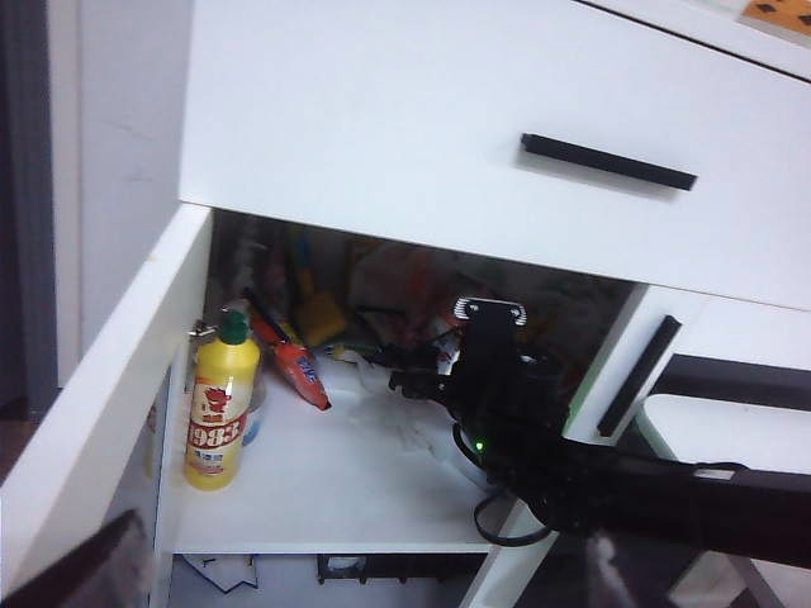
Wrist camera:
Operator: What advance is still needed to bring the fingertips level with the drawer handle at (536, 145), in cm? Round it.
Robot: The drawer handle at (536, 145) is 35 centimetres ahead.
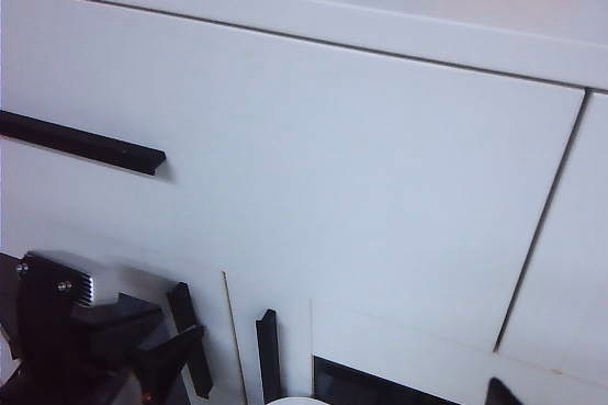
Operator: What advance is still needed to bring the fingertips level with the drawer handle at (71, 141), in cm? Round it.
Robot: The drawer handle at (71, 141) is 22 centimetres ahead.
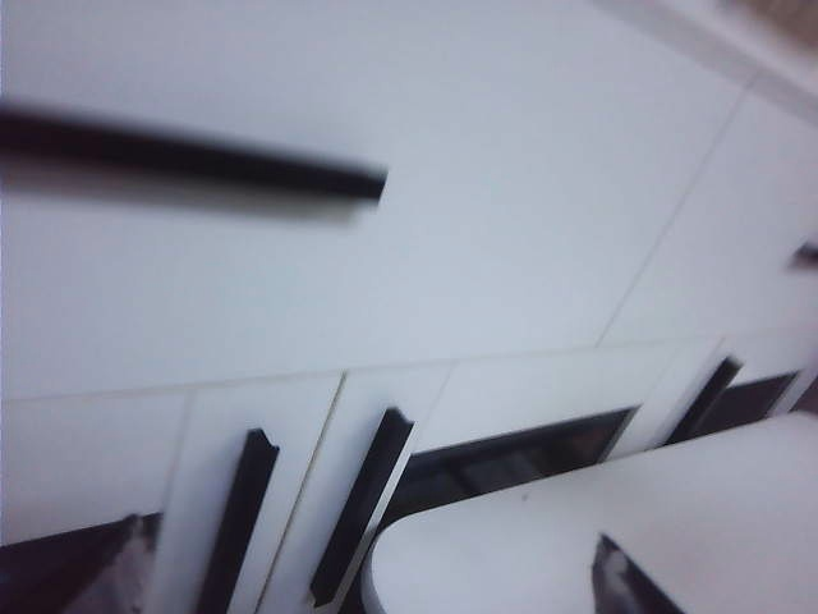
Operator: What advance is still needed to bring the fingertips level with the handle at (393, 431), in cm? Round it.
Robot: The handle at (393, 431) is 17 centimetres ahead.
